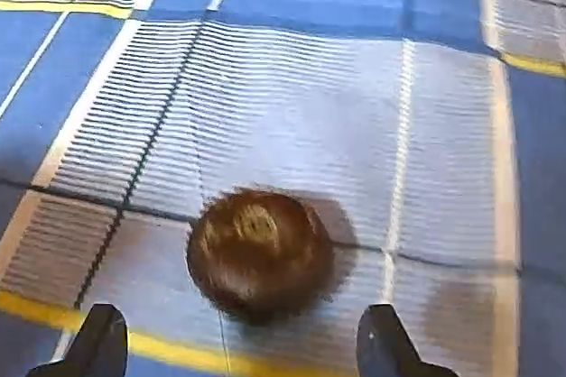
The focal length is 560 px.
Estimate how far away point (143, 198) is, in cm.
19.7
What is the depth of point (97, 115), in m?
0.224
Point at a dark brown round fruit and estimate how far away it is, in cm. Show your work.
Location: (260, 256)
Endpoints: (198, 288), (321, 221)
Size in pixels = sqrt((321 - 198)**2 + (288 - 221)**2) = 140 px
Physical size ~ 4.1 cm
Depth = focal length * physical size / size in pixels = 560 * 4.1 / 140 = 16.4 cm
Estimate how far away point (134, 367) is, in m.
0.157
